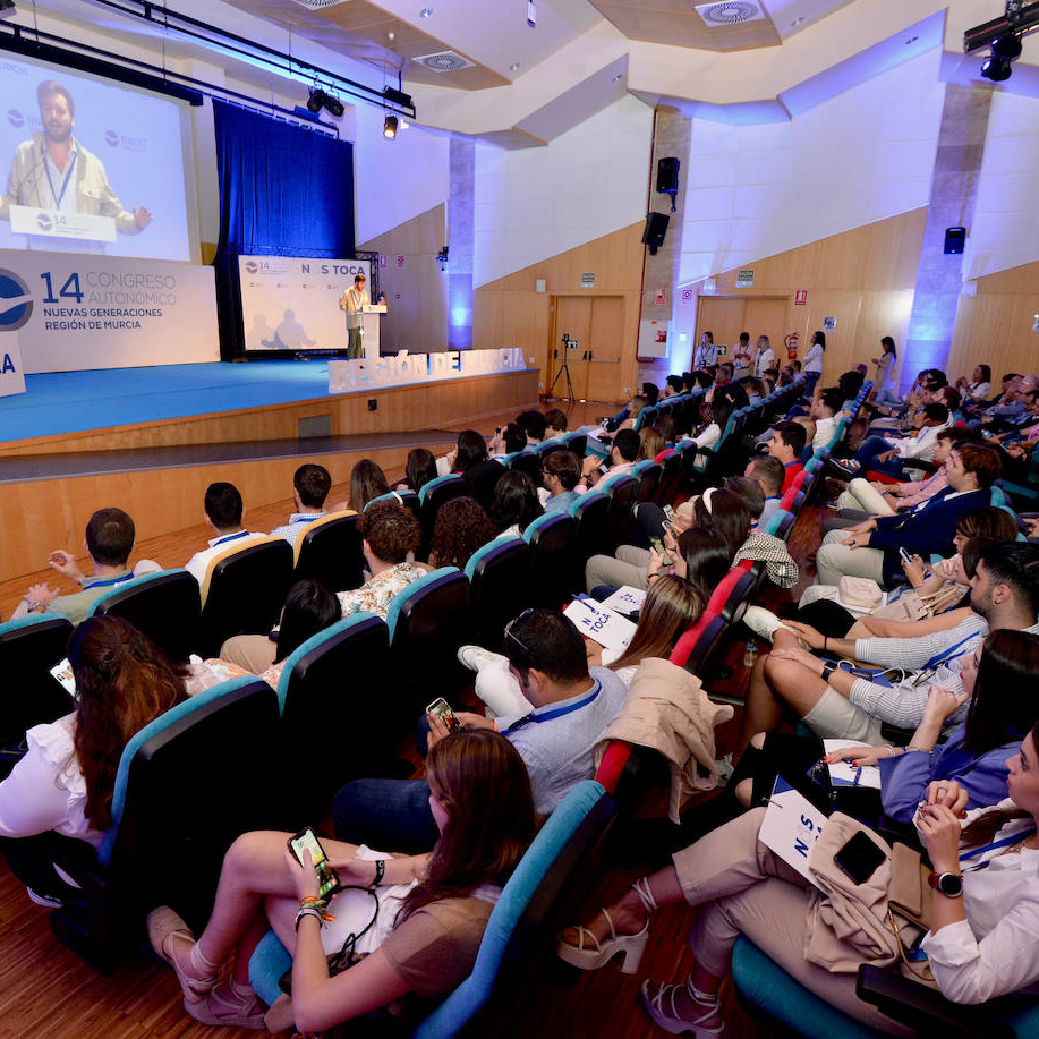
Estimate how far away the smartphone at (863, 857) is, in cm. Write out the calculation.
Opposite edges: (844, 873), (875, 843)
Real span across the view: about 8.5 cm
Apparent span = sqrt((875 - 844)^2 + (873 - 843)^2) = 43 px
Focal length: about 730 px
Depth = focal length * real span / apparent span = 730 * 8.5 / 43 = 144.3 cm
